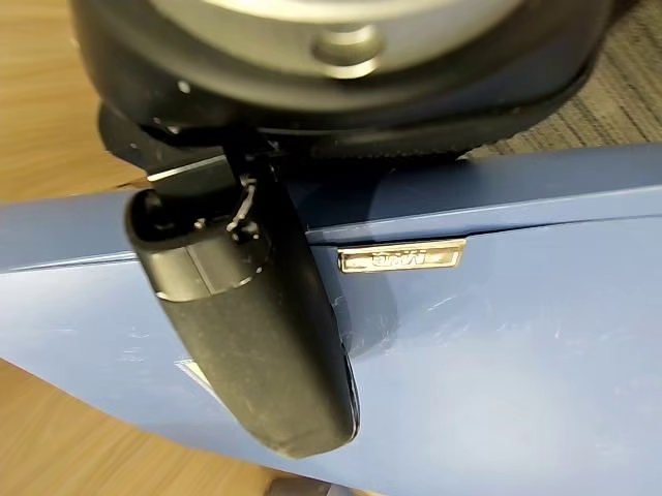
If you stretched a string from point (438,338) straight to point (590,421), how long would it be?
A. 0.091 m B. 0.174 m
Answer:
A. 0.091 m
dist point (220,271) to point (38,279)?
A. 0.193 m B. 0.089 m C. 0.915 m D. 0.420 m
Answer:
B. 0.089 m
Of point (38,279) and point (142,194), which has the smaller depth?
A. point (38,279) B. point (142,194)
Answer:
B. point (142,194)
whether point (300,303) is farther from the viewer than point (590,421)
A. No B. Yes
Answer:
A. No
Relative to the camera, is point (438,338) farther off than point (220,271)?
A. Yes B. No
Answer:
A. Yes
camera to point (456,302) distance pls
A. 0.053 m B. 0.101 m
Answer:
B. 0.101 m
